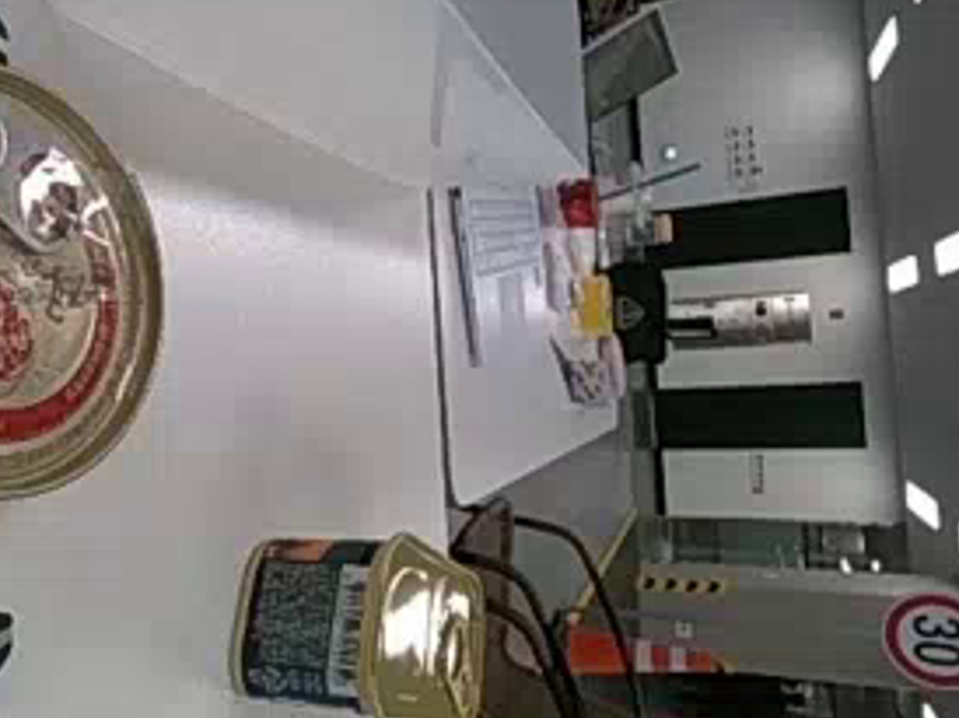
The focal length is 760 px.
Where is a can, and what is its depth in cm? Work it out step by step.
Position in the image: (358, 639)
Endpoints: (354, 709), (365, 545)
Span in pixels = √((365 − 354)² + (709 − 545)²) = 164 px
Physical span ≈ 4.6 cm
Distance = focal length × physical span ÷ span in pixels = 760 × 4.6 ÷ 164 = 21.3 cm
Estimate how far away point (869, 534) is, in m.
6.343
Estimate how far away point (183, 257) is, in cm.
22.5
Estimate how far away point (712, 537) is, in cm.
687.9
